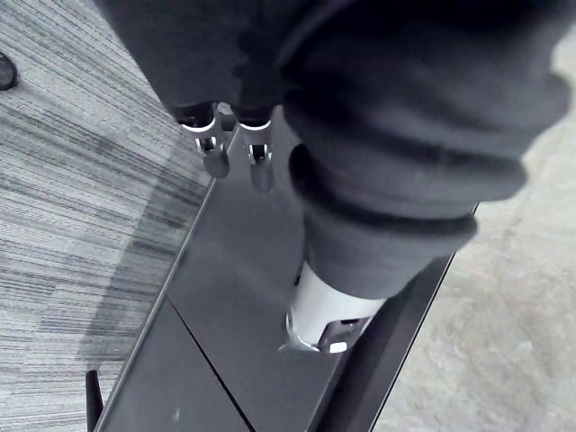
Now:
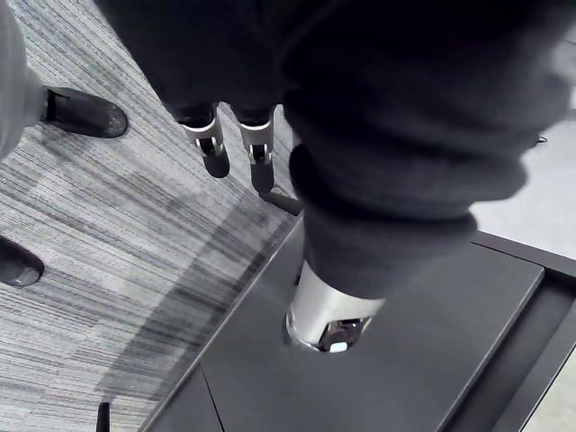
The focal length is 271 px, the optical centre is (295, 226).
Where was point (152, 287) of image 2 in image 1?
[106, 243]
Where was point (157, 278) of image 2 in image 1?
[110, 232]
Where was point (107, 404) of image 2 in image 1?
[94, 372]
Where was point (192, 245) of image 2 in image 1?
[138, 191]
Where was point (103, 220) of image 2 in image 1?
[26, 172]
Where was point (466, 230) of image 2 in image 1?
on the gripper
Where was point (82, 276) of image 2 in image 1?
[21, 240]
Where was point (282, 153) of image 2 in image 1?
hidden
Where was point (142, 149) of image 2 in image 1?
[48, 82]
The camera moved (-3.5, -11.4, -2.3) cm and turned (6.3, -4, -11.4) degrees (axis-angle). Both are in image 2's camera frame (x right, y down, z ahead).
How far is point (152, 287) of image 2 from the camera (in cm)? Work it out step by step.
Match in image 1: (106, 243)
Lens distortion: small
Corrected for the turn = (106, 243) rotated by (-6.3, 4, 11.4) degrees = (129, 237)
Disparity in y = 237 - 287 = -50 px
Pixels from centre = 237 - 226 = 11 px
Depth = (focal length × move down - pixels from centre × move ahead) / disparity = (271 × (-11.4) - 11 × (-2.3)) / (-50) = (-3089.4 - (-25.3)) / (-50) = -3064.1 / (-50) = 61.3 cm
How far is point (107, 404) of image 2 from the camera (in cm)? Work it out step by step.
Match in image 1: (94, 372)
Lens distortion: small
Corrected for the turn = (94, 372) rotated by (-6.3, 4, 11.4) degrees = (84, 361)
Disparity in y = 361 - 404 = -43 px
Pixels from centre = 361 - 226 = 135 px
Depth = (focal length × move down - pixels from centre × move ahead) / disparity = (271 × (-11.4) - 135 × (-2.3)) / (-43) = (-3089.4 - (-310.5)) / (-43) = -2778.9 / (-43) = 64.6 cm
